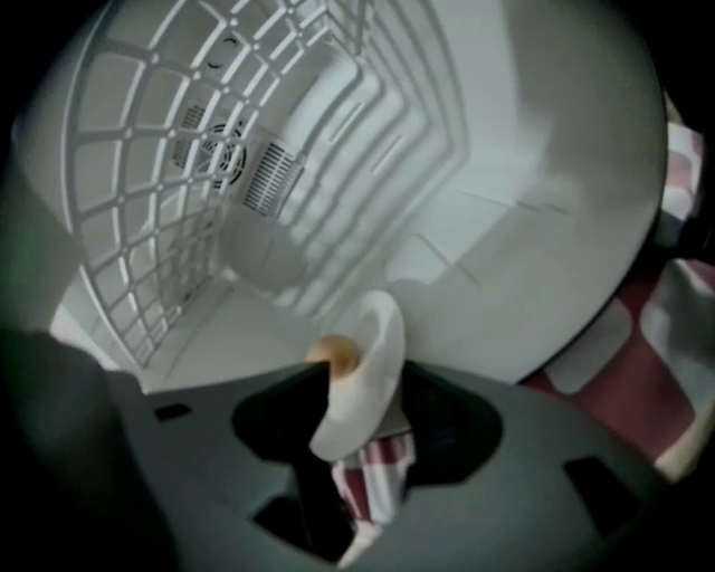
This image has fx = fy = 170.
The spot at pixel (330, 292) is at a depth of 0.271 m.
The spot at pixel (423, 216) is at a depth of 0.181 m.
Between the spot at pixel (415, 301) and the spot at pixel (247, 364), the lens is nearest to the spot at pixel (415, 301).
